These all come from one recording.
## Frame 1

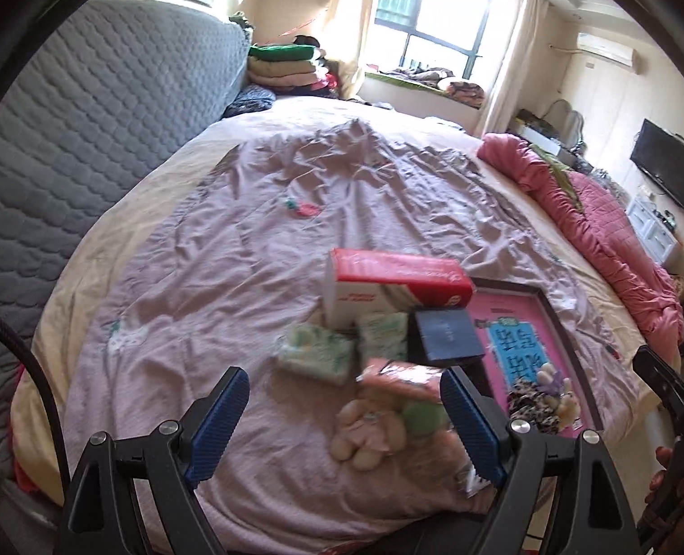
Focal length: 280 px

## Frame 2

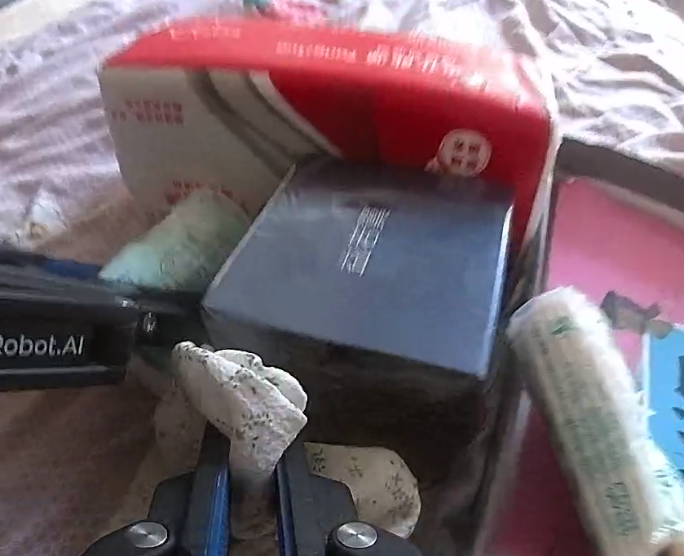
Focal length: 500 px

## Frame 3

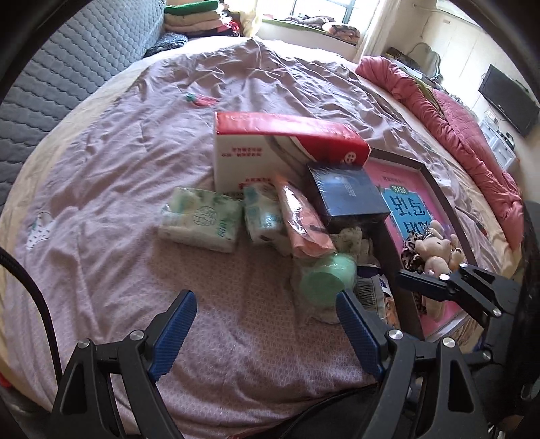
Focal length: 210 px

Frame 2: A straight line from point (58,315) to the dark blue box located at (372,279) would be 7.6 cm long.
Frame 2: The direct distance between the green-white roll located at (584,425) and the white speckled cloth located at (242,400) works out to 8.3 cm.
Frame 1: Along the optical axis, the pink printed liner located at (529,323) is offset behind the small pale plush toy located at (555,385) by 12.5 cm.
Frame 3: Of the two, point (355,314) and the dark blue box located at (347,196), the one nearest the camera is point (355,314).
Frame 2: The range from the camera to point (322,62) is 16.6 cm.
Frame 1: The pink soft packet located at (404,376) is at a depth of 24.2 cm.
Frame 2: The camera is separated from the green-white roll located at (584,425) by 11.2 cm.
